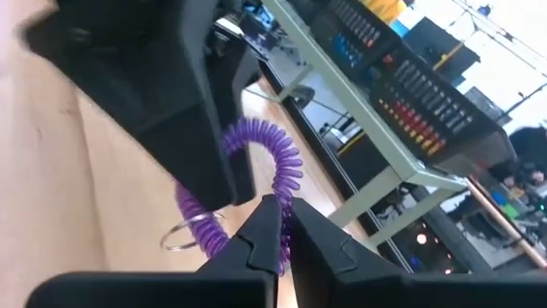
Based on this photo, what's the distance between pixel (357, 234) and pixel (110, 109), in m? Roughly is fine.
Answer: Close to 0.42 m.
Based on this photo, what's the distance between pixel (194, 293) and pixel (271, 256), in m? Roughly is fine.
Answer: Close to 0.03 m.
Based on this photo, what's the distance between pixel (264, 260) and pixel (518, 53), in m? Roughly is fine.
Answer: Close to 4.21 m.
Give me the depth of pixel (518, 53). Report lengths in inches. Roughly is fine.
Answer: It's roughly 129 in from the lens.
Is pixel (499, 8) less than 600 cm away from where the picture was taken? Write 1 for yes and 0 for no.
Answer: 1
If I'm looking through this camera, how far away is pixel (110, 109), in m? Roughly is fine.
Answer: Pixel (110, 109) sits about 0.10 m away.
